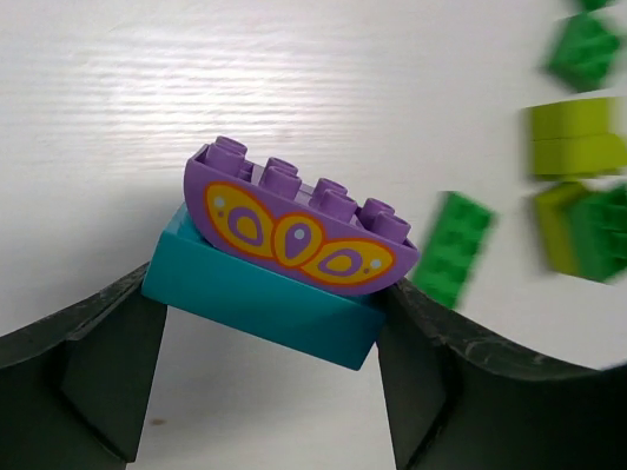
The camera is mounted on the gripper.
From the lens, the point at (321, 157) is about 24 centimetres away.
The camera's distance to the point at (351, 443) comes out to 26 centimetres.
Ranking the point at (165, 127) and the point at (593, 438) by depth, the farther comes out as the point at (165, 127).
The point at (175, 146) is at a depth of 21 centimetres.
Measured in 3D, the distance from the point at (209, 159) to the point at (175, 146) is 11 centimetres.
The distance between the lens and the point at (160, 276) is 12 centimetres.
The direct distance between the point at (351, 443) and the point at (160, 276) works out to 19 centimetres.
